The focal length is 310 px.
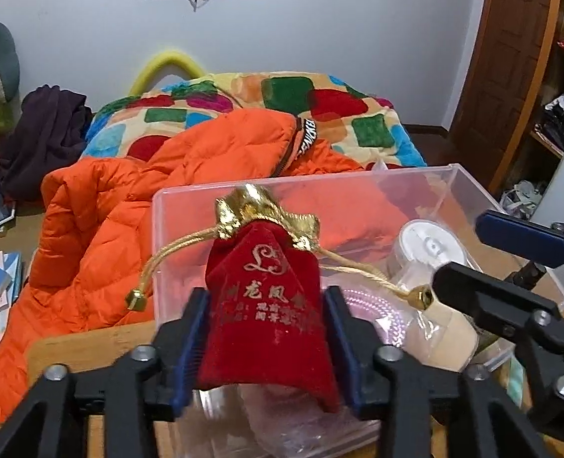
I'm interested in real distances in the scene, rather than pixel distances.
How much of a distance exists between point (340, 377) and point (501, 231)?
115 mm

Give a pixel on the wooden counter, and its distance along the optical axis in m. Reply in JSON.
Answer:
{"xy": [79, 349], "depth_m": 0.165}

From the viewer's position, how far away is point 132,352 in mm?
72

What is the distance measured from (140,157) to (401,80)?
79.34 inches

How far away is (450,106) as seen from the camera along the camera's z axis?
2185 mm

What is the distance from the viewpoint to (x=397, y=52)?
1.74 m

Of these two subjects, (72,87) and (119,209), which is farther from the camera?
(72,87)

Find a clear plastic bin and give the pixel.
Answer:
[458, 175]

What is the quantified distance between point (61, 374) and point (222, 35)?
171.1cm

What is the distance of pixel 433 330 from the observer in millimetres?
110

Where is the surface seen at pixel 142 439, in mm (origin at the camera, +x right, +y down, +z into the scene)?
(-27, 43, 46)

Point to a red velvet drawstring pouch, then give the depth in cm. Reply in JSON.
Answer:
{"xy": [268, 319], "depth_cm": 8.8}

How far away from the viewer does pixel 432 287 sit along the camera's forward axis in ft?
0.36

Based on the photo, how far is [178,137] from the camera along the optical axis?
1.047 ft

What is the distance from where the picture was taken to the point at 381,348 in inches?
3.07

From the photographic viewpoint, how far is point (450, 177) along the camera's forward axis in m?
0.25

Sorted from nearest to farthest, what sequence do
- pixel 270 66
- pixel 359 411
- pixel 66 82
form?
pixel 359 411 < pixel 66 82 < pixel 270 66

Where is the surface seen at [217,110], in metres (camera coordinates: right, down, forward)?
(-0.172, -0.318, 0.769)

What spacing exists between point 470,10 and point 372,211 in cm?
255.7

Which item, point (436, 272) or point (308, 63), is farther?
point (308, 63)
